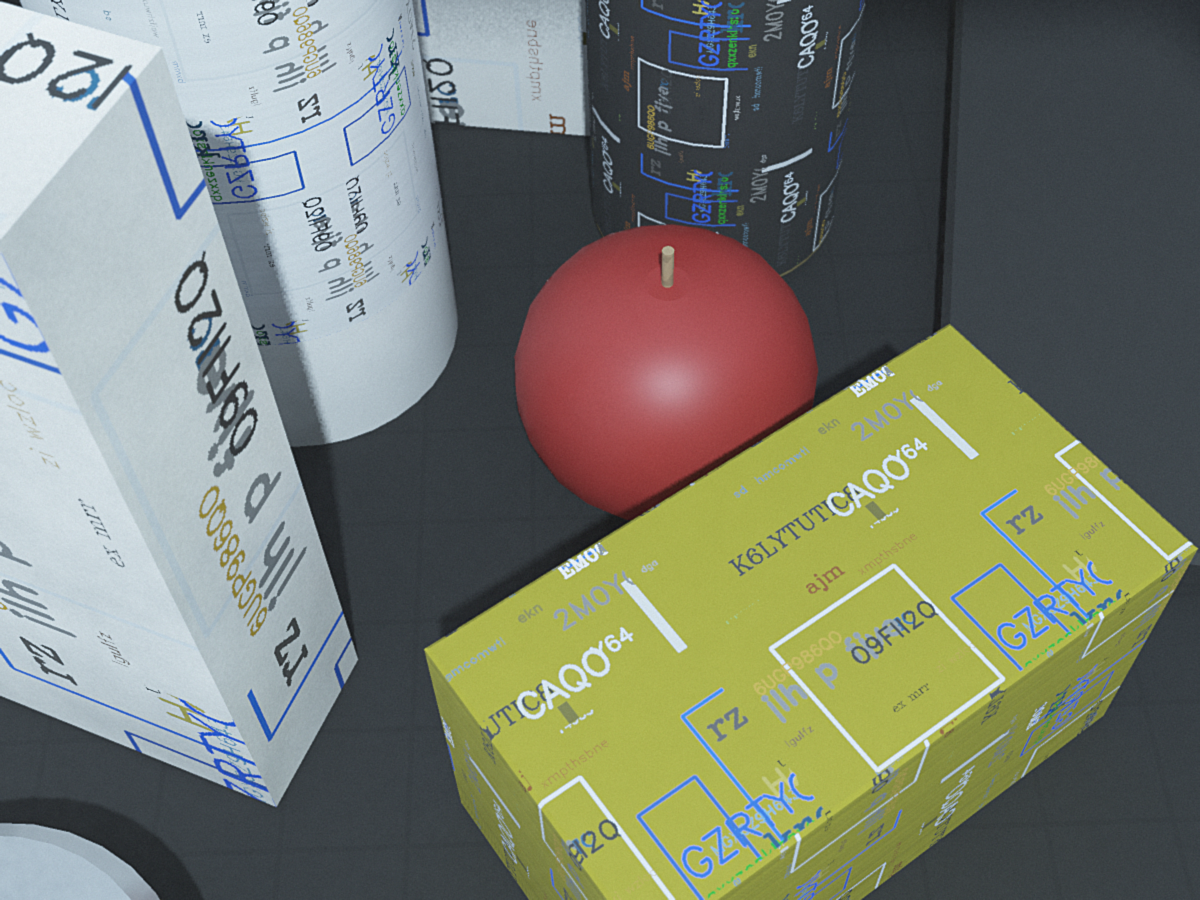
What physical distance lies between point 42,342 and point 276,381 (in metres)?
0.161

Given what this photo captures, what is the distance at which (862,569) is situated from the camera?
11.01 inches

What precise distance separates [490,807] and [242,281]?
0.407ft

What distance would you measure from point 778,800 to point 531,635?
0.052 m

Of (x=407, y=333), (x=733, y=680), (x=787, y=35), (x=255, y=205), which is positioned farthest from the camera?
(x=407, y=333)

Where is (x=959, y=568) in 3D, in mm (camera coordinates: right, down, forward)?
(65, 21, 279)

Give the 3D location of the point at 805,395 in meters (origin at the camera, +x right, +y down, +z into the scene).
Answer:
(0.045, -0.012, 0.341)

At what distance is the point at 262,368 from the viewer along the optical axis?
0.861ft

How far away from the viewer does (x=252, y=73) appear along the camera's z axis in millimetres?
290

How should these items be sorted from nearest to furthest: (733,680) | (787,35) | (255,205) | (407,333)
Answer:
(733,680) → (255,205) → (787,35) → (407,333)

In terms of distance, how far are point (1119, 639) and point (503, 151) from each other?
22.9 centimetres

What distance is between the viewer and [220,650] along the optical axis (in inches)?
11.05

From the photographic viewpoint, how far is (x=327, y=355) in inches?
14.15

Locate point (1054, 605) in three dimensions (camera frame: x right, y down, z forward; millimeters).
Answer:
(80, 27, 275)

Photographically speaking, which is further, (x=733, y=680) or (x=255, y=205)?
(x=255, y=205)

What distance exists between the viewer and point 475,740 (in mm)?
276

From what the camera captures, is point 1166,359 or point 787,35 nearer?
point 787,35

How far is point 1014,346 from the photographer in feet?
1.259

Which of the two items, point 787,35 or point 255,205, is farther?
point 787,35

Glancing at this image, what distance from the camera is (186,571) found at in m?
0.259

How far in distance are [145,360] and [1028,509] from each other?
159mm

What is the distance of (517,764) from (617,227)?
0.603 feet

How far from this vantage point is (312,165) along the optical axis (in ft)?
1.028
